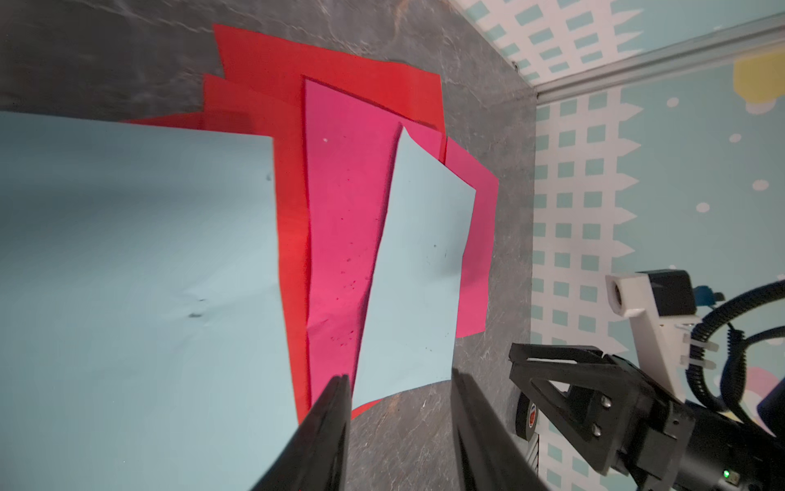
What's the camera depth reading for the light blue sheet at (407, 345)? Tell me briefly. Estimated at 0.257 m.
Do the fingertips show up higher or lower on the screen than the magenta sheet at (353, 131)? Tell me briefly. In the photo, the fingertips appear lower than the magenta sheet at (353, 131).
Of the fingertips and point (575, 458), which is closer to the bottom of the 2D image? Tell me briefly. Point (575, 458) is nearer the bottom of the 2D image than the fingertips.
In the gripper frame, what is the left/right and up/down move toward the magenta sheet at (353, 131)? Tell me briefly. 0.031 m left and 0.063 m up in the tool frame.
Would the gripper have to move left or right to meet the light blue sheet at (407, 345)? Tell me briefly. Right.
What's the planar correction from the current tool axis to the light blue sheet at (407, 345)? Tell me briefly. Go 0.010 m right and 0.112 m down.
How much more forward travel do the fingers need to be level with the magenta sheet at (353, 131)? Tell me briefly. That'd be 0.148 m.
